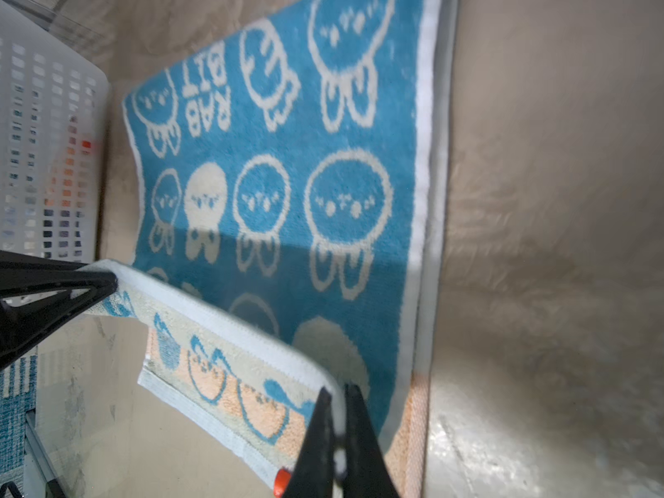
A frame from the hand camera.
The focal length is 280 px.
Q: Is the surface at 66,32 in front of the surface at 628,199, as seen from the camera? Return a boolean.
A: False
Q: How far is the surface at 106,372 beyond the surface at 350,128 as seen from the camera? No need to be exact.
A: About 202 millimeters
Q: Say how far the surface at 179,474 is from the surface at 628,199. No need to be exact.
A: About 329 millimeters
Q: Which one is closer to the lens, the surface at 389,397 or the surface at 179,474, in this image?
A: The surface at 389,397
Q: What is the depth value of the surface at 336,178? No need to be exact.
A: About 139 millimeters
